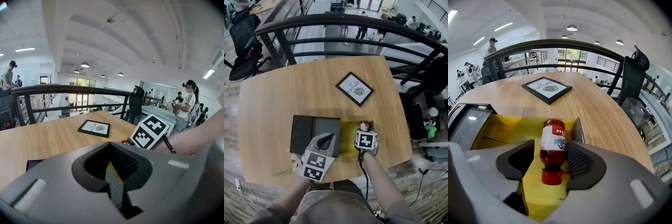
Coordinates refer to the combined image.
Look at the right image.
Seen from the camera, the point at <512, 112> lies further off than the yellow-lined box near <504, 127> by about 0.043 m.
Taking depth into account, the point at <572, 103> and the yellow-lined box near <504, 127> are 0.226 m apart.
Out of the point at <572, 103> and the point at <564, 86>, closest to the camera is the point at <572, 103>.
From the lens, the point at <493, 138> is about 0.115 m away.
From the viewpoint of this photo, the point at <509, 140> is 0.124 m away.
The offset in depth of the point at <572, 102> relative to the point at <524, 133> is 0.094 m.
